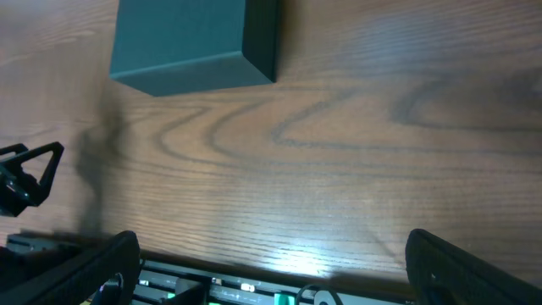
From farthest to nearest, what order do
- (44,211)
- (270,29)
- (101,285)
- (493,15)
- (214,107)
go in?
(44,211)
(214,107)
(270,29)
(493,15)
(101,285)

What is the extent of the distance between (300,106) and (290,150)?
0.053 metres

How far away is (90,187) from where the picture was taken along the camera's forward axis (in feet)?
1.521

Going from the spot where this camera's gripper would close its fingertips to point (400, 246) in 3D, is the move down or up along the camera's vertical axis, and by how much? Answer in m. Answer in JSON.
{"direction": "down", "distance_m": 0.055}

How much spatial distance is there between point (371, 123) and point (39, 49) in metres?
0.719

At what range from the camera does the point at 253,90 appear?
35.1cm

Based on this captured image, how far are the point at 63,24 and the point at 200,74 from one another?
0.470 metres

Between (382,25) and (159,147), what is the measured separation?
332 millimetres

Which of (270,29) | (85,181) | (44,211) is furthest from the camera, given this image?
(44,211)

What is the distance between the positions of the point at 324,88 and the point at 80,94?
1.531 ft

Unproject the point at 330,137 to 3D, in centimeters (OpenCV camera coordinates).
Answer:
(6.8, -1.5, 30.1)

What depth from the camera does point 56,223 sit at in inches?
19.40

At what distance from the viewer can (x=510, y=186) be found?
9.07 inches

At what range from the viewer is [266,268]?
0.311 m

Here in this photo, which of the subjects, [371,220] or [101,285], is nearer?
[101,285]

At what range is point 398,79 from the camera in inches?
11.01

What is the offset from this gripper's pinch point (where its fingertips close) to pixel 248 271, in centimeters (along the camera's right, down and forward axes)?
(-2.3, 10.6, 22.5)

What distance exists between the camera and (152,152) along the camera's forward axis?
411mm

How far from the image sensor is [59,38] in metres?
0.572

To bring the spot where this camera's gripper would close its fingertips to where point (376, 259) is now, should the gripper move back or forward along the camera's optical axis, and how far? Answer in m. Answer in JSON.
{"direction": "forward", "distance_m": 0.171}

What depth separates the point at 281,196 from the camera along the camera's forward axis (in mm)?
316

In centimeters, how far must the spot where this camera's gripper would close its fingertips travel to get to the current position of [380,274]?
21.6

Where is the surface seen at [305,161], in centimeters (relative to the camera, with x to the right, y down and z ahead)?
(4.1, 1.1, 30.9)

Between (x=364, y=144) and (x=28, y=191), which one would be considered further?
(x=28, y=191)

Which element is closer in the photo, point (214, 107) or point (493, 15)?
point (493, 15)

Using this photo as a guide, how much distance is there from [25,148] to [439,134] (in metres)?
0.566

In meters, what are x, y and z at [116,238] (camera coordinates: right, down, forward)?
(-0.047, 0.027, 0.085)
